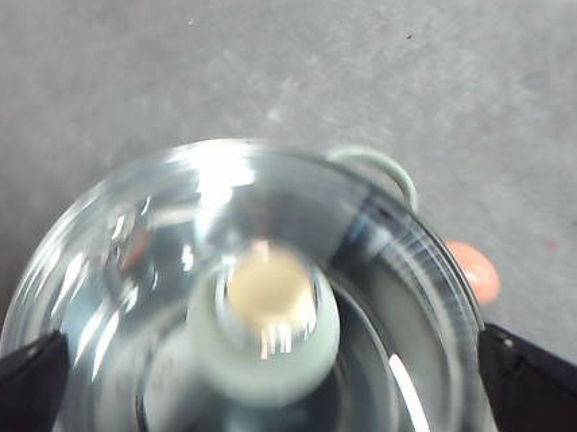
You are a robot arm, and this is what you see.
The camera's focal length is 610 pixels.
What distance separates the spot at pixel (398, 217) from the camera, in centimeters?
36.2 cm
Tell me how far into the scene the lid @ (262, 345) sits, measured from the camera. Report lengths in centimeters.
25.8 cm
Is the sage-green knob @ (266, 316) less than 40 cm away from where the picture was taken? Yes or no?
yes
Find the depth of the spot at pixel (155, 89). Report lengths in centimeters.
55.9 cm
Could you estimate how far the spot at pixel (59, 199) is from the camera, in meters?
0.487 m
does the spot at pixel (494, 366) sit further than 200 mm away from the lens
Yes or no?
no
